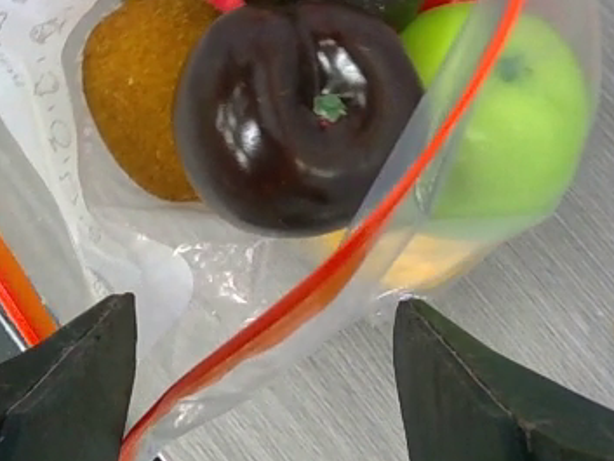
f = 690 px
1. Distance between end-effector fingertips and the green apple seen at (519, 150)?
It's 106 millimeters.
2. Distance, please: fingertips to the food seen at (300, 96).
The fingertips are 49 millimeters from the food seen at (300, 96).
